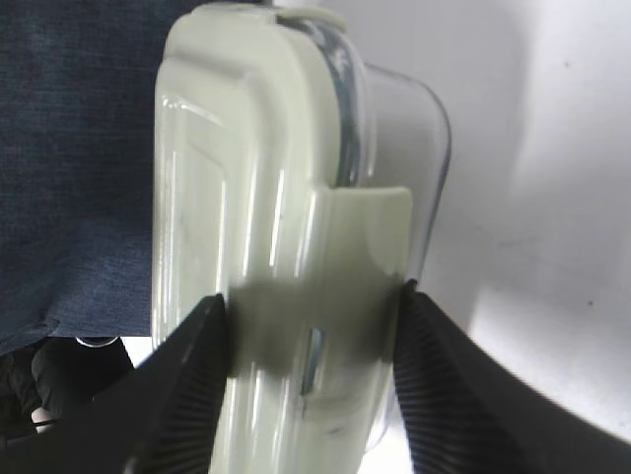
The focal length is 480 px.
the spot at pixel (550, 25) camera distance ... 0.114 m
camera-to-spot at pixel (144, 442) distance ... 0.062 m
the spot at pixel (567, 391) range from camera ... 0.117 m
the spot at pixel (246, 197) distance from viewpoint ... 0.106 m
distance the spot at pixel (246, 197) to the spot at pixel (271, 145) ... 0.014 m
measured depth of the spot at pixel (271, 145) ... 0.100 m
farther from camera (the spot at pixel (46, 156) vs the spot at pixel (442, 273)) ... The spot at pixel (46, 156)
